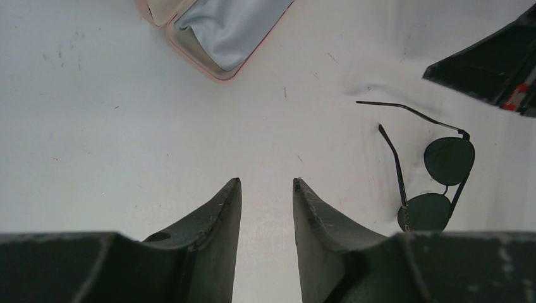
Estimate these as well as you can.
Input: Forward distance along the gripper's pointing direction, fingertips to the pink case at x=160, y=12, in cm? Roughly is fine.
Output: Around 13 centimeters forward.
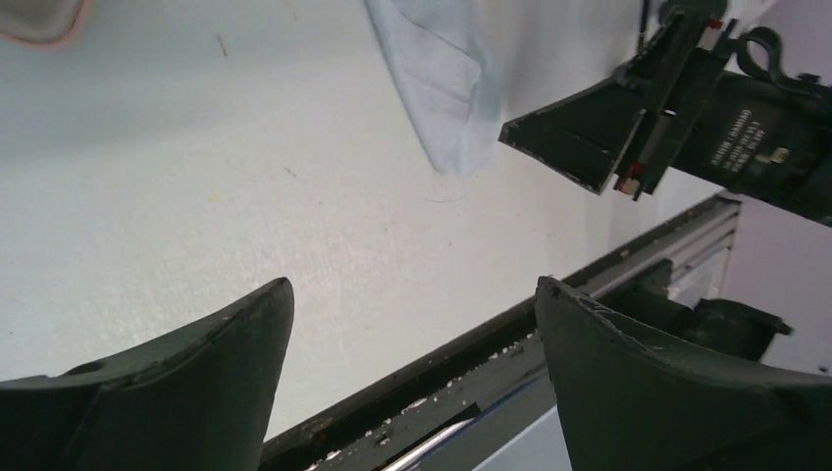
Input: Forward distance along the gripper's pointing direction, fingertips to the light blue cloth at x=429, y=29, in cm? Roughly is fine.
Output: Around 18 centimeters forward.
